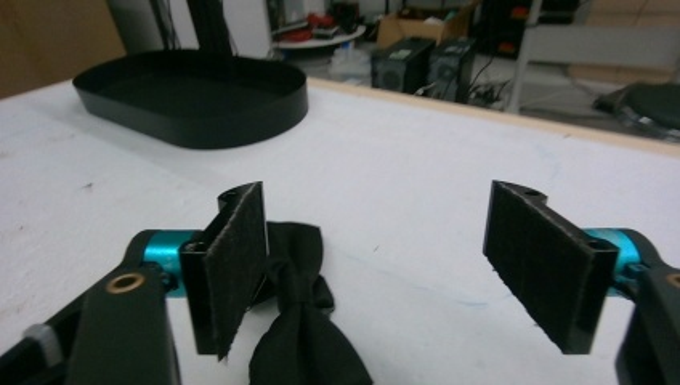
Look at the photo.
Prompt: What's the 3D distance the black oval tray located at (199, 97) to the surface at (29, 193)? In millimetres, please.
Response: 192 millimetres

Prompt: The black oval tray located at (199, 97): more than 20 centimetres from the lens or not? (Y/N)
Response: Y

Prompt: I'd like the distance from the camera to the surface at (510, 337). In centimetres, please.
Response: 14.9 centimetres

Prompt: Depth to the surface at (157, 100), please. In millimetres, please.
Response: 403 millimetres

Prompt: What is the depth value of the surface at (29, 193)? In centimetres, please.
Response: 26.2 centimetres

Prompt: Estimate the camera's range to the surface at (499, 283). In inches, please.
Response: 6.8 inches

